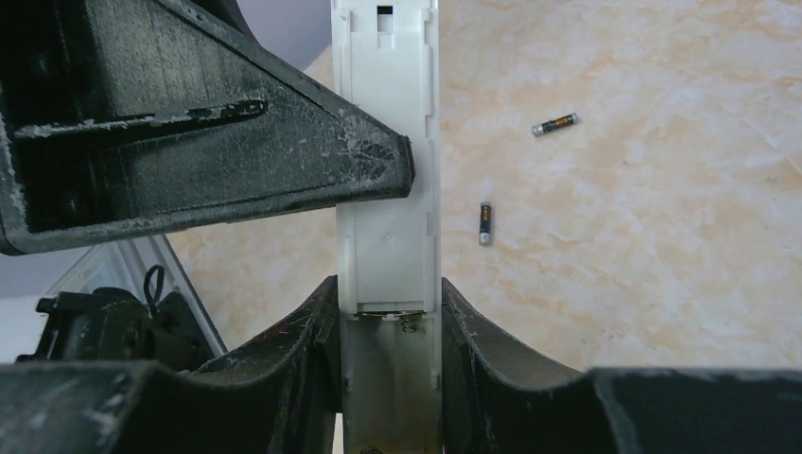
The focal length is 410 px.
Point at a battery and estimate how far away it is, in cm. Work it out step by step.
Position in the image: (564, 122)
Endpoints: (533, 131), (577, 117)
Apparent size = sqrt((577 - 533)^2 + (131 - 117)^2) = 46 px
Physical size ≈ 4.2 cm
Depth = focal length * physical size / apparent size = 410 * 4.2 / 46 = 37.4 cm
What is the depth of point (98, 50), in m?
0.096
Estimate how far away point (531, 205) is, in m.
0.377
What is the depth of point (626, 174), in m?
0.356
